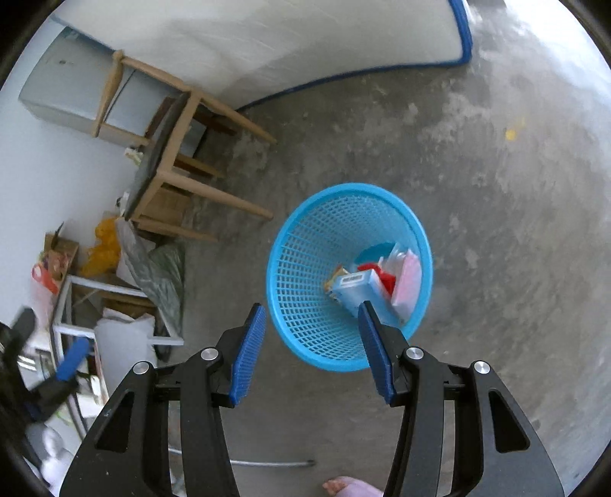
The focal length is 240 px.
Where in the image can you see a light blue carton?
(359, 291)

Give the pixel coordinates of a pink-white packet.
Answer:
[407, 283]

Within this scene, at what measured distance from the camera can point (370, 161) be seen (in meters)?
0.596

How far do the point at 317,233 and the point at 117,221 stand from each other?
1.297 meters

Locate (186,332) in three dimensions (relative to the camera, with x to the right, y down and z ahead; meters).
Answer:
(-0.621, 0.400, 0.989)

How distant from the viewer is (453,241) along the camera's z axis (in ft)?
1.400

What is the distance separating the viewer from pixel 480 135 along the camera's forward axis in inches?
16.30

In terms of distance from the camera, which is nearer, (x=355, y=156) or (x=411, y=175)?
(x=411, y=175)

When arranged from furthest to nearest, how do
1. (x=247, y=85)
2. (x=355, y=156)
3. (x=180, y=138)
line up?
1. (x=247, y=85)
2. (x=355, y=156)
3. (x=180, y=138)

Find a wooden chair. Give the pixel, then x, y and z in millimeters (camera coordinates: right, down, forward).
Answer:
(172, 161), at (-330, -212, 455)

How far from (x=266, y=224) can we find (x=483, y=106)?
77.7 cm

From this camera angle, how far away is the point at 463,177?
43.2 centimetres

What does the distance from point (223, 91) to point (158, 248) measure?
0.927m

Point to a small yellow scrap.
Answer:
(511, 134)

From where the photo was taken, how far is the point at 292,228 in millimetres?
383

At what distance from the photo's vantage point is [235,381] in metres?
0.064

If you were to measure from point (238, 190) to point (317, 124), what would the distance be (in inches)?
17.30

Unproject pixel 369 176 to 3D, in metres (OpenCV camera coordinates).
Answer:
(0.153, -0.195, 0.585)

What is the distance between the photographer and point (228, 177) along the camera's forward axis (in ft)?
3.481

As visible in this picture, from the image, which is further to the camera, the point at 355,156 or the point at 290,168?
the point at 290,168

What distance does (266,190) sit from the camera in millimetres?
834
